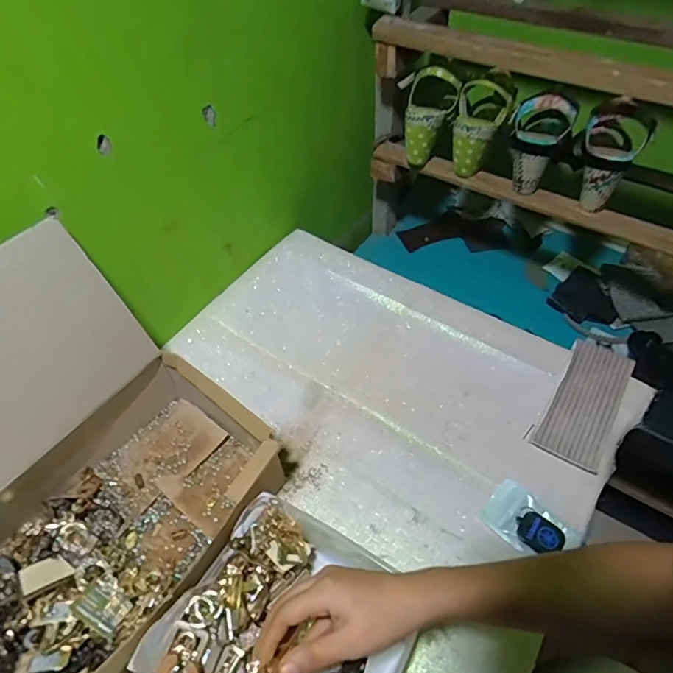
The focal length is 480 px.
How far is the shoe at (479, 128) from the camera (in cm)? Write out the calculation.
Opposite edges: (499, 84), (454, 173)
Actual size across the line of sight ≈ 15.6 cm
Size in pixels = √((499 − 454)² + (173 − 84)²) = 100 px
Depth = focal length × actual size / size in pixels = 480 × 15.6 / 100 = 74.9 cm
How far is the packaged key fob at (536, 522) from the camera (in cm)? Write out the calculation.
Opposite edges: (499, 484), (577, 547)
Actual size across the line of sight ≈ 11.6 cm
Size in pixels = √((577 − 499)² + (547 − 484)²) = 100 px
Depth = focal length × actual size / size in pixels = 480 × 11.6 / 100 = 55.7 cm
